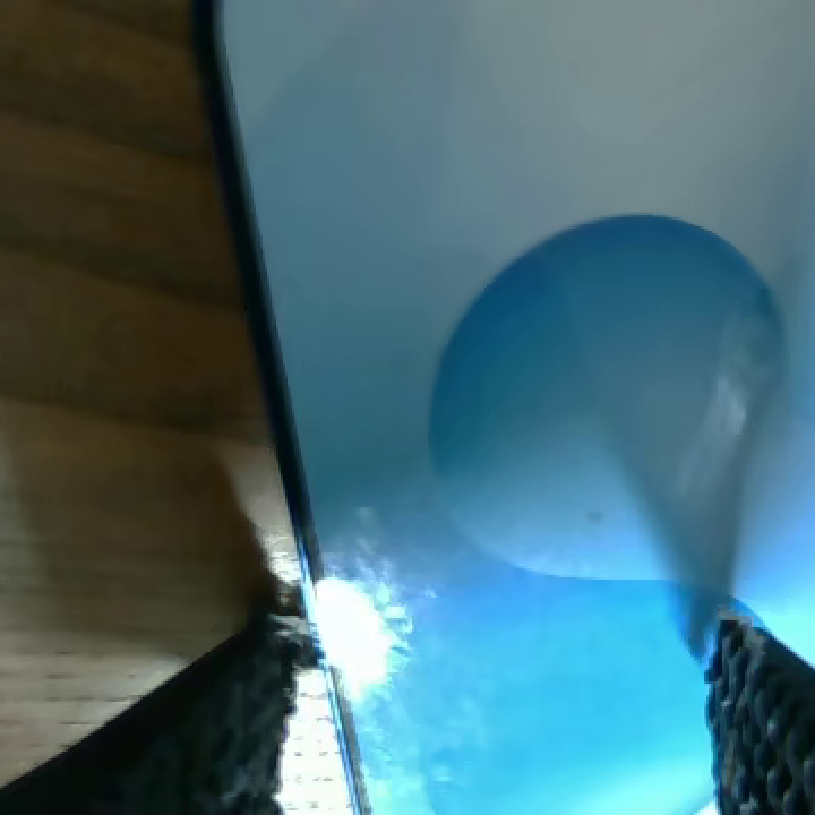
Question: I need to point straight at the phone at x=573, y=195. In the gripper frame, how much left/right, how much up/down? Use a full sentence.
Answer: To center the phone at x=573, y=195 on the tool axis, the gripper moves 0.8cm right and 5.8cm up.

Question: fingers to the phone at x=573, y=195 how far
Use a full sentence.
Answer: From the fingertips, the distance to the phone at x=573, y=195 comes to 5.9cm.

